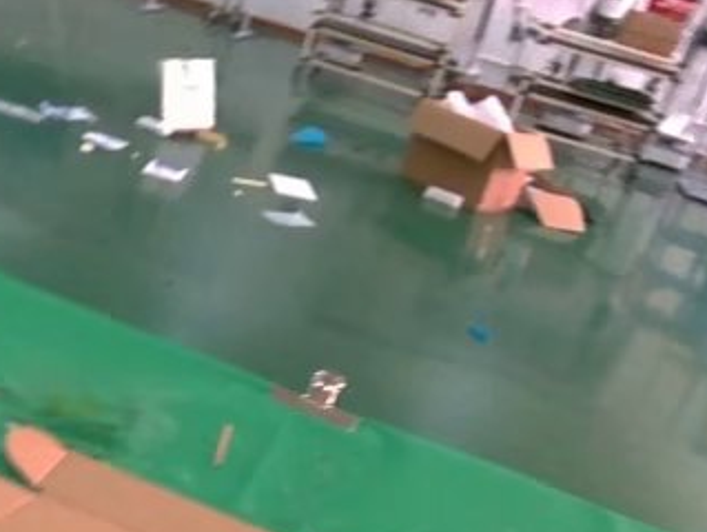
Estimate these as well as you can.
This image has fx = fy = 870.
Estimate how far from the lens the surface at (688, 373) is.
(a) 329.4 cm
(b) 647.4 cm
(a) 329.4 cm
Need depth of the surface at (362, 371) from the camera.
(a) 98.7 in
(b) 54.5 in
(a) 98.7 in
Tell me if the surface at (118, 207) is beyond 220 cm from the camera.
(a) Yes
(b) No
(a) Yes
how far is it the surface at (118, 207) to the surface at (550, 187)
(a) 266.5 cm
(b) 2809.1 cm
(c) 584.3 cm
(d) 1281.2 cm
(a) 266.5 cm
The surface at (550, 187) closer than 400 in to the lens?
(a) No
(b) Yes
(b) Yes
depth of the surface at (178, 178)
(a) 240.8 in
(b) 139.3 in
(b) 139.3 in
